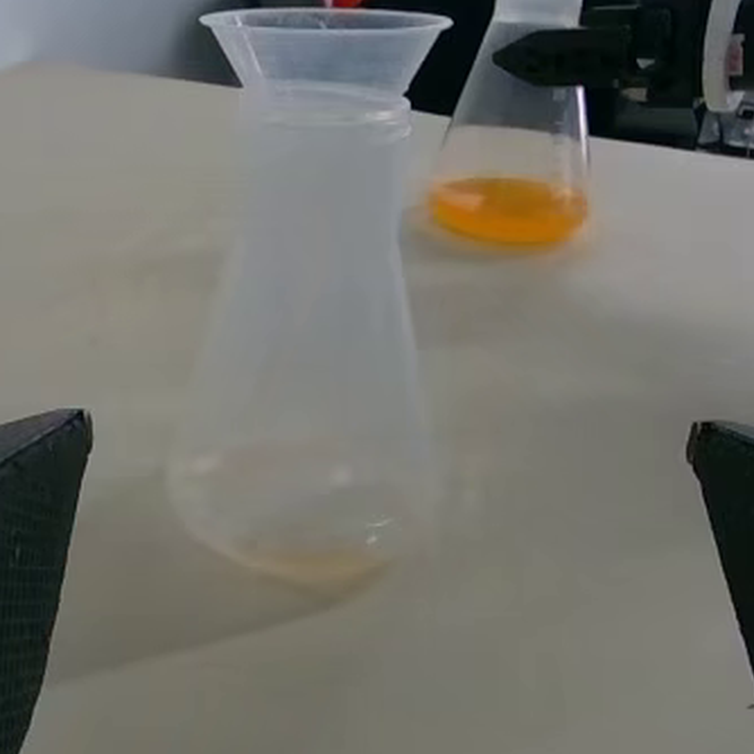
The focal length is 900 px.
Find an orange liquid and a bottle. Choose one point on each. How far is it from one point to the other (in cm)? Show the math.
Orange liquid: pixel (493, 206), depth ≈ 45.8 cm
Bottle: pixel (513, 165), depth ≈ 44.5 cm
Difference across the image ≈ 2.0 cm
Depth difference = 45.8 - 44.5 = 1.3 cm
Total distance = sqrt(difference across the image^2 + depth difference^2) = sqrt(2.0^2 + 1.3^2) = 2.4 cm
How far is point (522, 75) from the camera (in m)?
0.418
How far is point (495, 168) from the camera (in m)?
0.449
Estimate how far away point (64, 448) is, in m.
0.095
